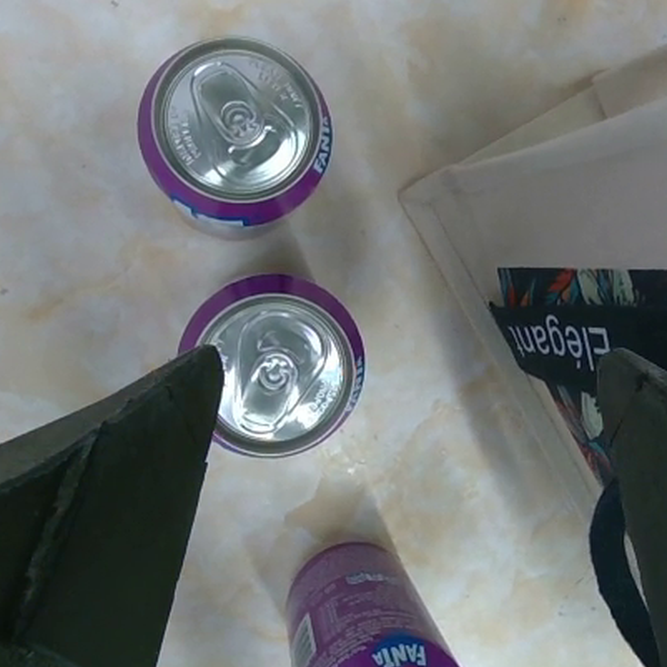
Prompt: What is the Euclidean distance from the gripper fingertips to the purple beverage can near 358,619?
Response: 15.7 cm

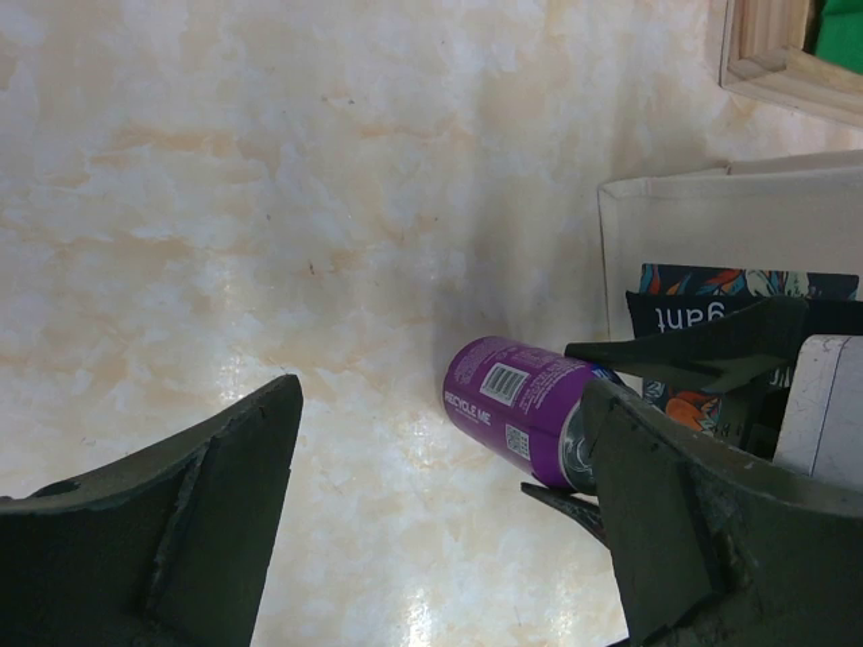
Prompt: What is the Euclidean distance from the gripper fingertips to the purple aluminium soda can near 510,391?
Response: 12.6 cm

